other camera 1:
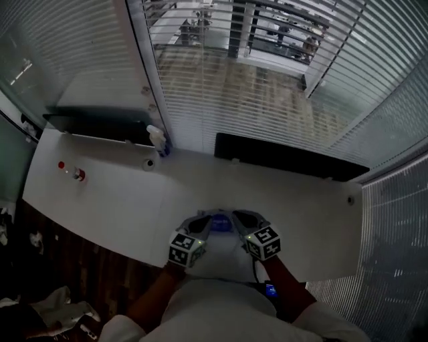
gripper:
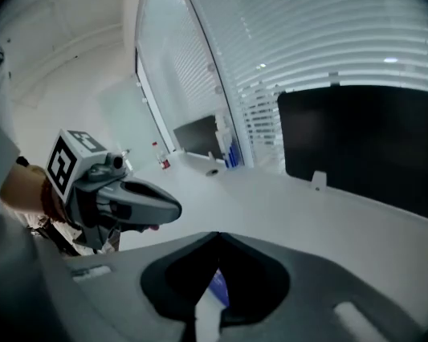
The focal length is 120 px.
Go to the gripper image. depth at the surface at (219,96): 17.6 inches.
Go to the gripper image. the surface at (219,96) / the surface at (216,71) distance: 4.0 inches.
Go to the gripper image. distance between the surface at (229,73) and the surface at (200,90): 8.7 inches.
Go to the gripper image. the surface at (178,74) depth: 24.0 inches.
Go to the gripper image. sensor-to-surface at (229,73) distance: 13.9 inches.
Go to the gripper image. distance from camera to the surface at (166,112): 45.5 inches.
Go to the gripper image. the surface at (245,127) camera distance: 17.5 inches.
